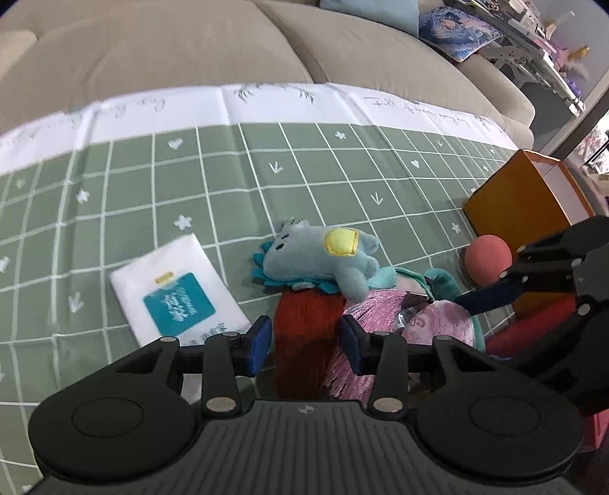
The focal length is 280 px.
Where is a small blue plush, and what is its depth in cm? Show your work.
Location: (305, 253)
Opposite edges: (312, 286), (324, 226)
Span in pixels = sqrt((324 - 312)^2 + (286 - 226)^2) = 61 px
Physical span: about 3.9 cm
Depth = focal length * physical span / span in pixels = 280 * 3.9 / 61 = 17.9 cm
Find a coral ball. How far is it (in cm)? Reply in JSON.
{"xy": [487, 256], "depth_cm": 23.6}
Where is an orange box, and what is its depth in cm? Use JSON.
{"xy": [531, 198], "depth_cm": 22.2}
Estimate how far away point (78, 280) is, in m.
0.159
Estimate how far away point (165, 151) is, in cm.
23.5
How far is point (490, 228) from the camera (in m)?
0.280
